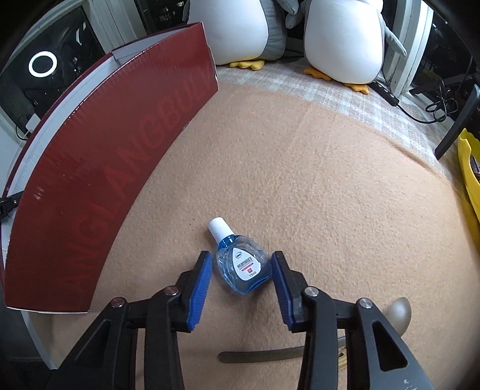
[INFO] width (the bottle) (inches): 1.1
